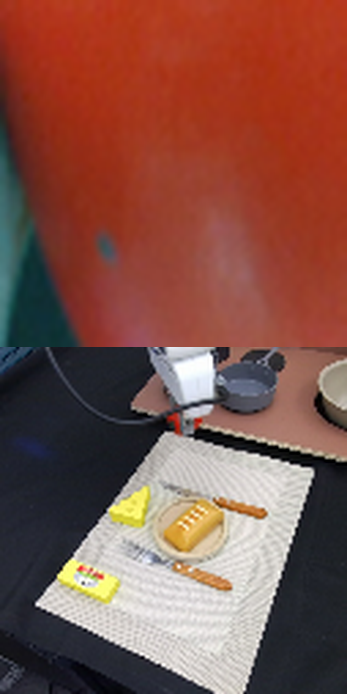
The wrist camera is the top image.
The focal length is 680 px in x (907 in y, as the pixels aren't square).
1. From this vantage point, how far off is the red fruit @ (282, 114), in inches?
1.9 inches.
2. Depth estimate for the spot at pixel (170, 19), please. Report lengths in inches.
1.8 inches.
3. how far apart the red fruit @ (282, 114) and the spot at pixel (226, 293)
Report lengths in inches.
0.5 inches.
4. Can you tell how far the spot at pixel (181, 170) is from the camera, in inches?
2.0 inches.
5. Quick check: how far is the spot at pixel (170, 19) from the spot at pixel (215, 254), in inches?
0.6 inches.
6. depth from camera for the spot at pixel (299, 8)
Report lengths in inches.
1.8 inches.
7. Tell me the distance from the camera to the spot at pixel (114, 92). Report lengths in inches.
2.0 inches.
